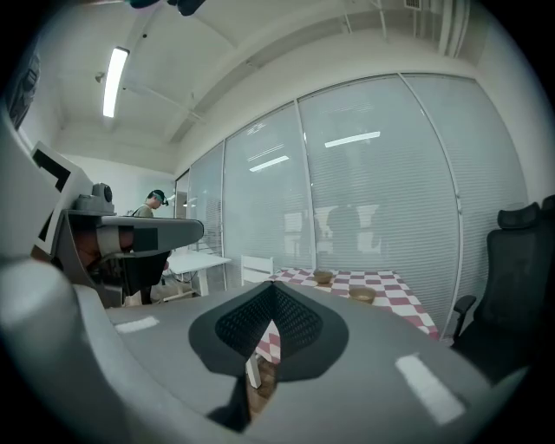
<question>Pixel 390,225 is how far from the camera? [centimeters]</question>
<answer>About 67.5 centimeters</answer>
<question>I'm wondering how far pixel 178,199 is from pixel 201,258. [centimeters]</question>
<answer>About 195.6 centimeters</answer>
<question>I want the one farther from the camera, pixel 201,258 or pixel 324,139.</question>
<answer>Pixel 201,258</answer>
